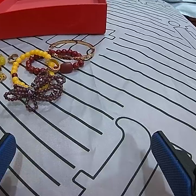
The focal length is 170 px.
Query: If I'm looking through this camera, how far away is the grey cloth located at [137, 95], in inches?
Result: Approximately 6.8 in.
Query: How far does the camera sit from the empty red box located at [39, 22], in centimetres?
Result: Approximately 22.5 cm.
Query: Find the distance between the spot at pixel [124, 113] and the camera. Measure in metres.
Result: Approximately 0.159 m.
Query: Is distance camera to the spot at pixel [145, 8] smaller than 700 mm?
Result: Yes.
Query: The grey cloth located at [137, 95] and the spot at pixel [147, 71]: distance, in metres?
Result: Approximately 0.044 m.
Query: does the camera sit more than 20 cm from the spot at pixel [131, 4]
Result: Yes.
